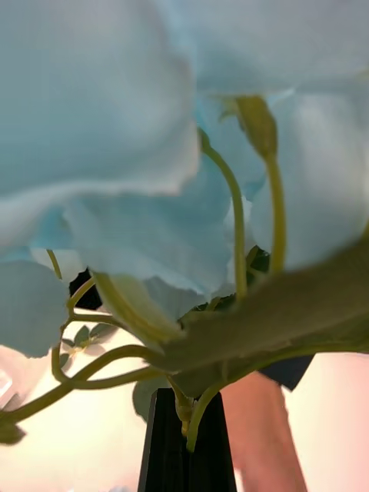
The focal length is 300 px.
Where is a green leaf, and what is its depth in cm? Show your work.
Location: (81, 337)
Opposite edges: (75, 345), (88, 329)
Apparent span = sqrt((88 - 75)^2 + (345 - 329)^2) = 21 px
Physical span: about 4.0 cm
Depth = focal length * physical span / apparent span = 300 * 4.0 / 21 = 57.1 cm
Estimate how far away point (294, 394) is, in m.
0.409
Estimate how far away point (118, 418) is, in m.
0.463
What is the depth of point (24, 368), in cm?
60.9
